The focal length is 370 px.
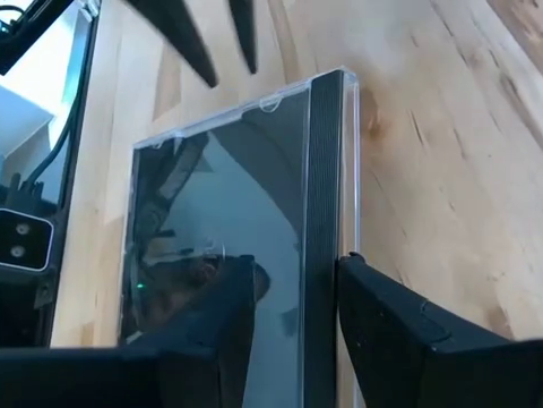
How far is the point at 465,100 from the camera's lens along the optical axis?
0.152 m

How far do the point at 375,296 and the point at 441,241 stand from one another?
75 mm

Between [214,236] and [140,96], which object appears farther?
[140,96]

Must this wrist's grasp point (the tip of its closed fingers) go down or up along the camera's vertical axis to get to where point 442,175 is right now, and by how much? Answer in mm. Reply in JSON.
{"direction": "up", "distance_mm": 30}

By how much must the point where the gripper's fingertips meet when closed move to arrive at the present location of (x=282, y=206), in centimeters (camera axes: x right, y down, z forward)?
(-0.4, -1.8, 2.1)

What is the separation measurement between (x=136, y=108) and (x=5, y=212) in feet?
0.422

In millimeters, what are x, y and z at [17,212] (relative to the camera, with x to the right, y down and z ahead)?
(-193, 6, 271)

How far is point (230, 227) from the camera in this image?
0.476ft

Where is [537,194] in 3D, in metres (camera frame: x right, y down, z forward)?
(0.091, -0.003, 0.126)

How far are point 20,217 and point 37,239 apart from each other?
0.021 metres

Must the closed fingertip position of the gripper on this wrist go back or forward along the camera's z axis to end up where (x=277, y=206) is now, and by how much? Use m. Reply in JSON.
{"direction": "forward", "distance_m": 0.022}

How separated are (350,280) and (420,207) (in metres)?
0.072

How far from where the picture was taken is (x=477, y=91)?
15.1 cm

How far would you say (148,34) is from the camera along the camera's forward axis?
34.7 centimetres

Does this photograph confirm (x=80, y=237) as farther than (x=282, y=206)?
Yes

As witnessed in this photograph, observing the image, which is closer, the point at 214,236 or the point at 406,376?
the point at 406,376

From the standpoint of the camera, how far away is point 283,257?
0.127 meters

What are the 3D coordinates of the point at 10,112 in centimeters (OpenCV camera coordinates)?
(-176.6, -61.6, 241.4)

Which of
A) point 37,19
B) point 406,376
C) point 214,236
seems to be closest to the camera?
point 406,376

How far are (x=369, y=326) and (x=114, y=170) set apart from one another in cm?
26.6

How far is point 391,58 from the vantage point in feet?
0.591

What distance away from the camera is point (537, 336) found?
11.3 centimetres

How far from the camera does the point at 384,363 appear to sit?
73 mm

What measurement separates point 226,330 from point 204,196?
3.88 inches

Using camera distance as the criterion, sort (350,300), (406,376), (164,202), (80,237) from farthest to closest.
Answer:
(80,237) > (164,202) > (350,300) > (406,376)

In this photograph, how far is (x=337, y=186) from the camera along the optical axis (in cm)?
11.8

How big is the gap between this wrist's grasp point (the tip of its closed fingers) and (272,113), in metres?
0.062
